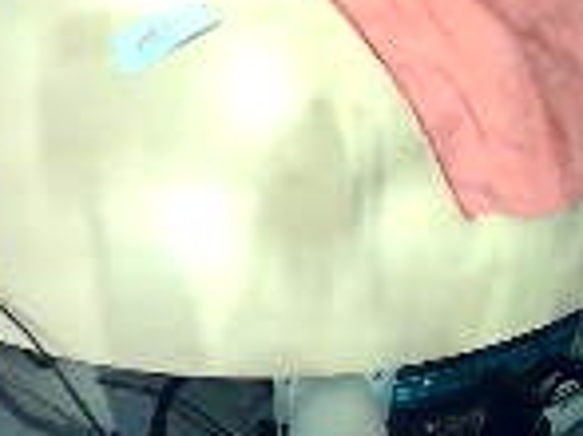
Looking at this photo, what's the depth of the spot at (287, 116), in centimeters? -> 22.8
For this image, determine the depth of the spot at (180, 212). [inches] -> 9.4
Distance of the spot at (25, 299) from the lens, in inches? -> 9.8
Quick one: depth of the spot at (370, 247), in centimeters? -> 25.4
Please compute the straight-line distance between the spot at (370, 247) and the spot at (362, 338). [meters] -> 0.088
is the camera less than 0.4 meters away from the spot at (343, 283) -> Yes
